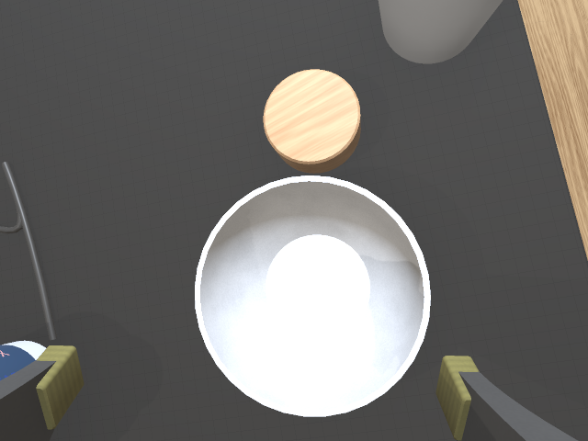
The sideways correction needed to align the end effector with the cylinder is 0.02 m right.
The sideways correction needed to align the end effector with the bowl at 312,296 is 0.02 m right.
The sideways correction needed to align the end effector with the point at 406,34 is 0.07 m right.
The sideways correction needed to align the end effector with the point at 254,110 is 0.02 m left.
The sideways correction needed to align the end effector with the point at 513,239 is 0.13 m right.
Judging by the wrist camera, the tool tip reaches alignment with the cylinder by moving up.
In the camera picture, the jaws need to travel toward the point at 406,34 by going up.
